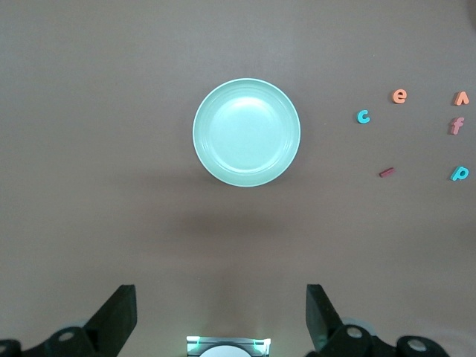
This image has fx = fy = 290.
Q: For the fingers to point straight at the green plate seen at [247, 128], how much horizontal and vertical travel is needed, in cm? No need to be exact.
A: 2 right, 13 up
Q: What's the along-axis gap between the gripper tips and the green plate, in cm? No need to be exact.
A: 39
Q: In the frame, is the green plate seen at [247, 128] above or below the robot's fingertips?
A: above
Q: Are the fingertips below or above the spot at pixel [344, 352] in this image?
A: above
